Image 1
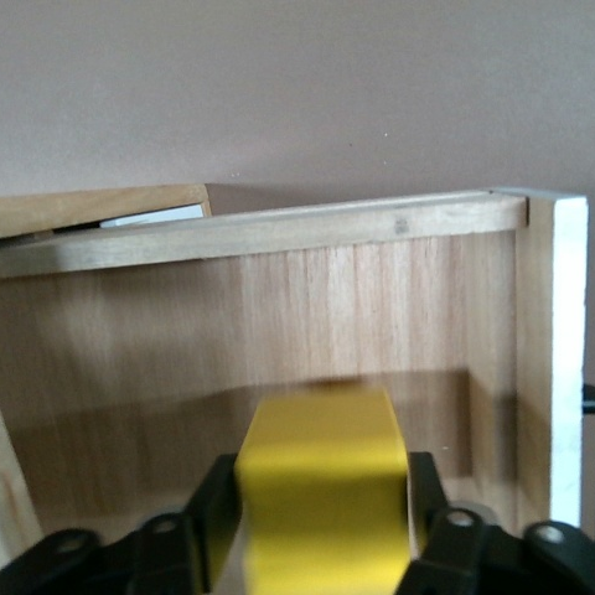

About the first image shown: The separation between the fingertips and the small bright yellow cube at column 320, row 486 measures 3.0 cm.
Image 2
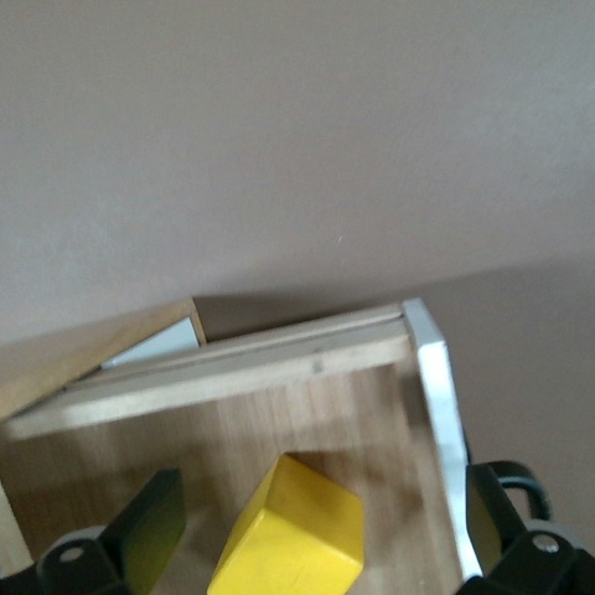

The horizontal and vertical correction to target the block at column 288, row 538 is 1.6 cm left and 3.9 cm down.
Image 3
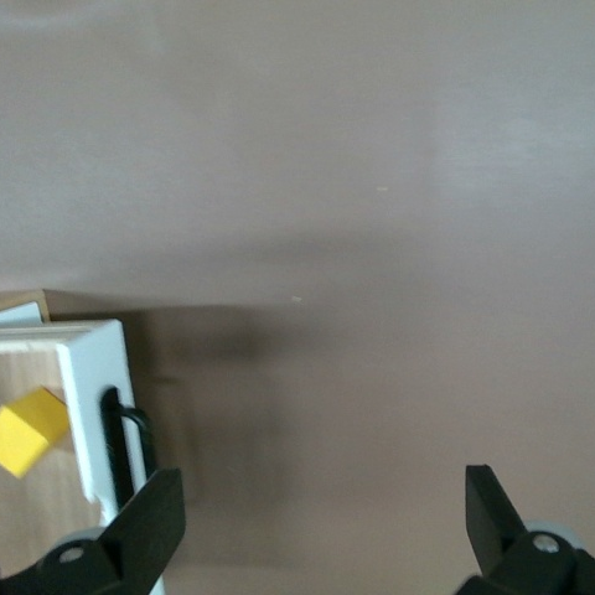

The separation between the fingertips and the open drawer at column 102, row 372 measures 33.4 cm.
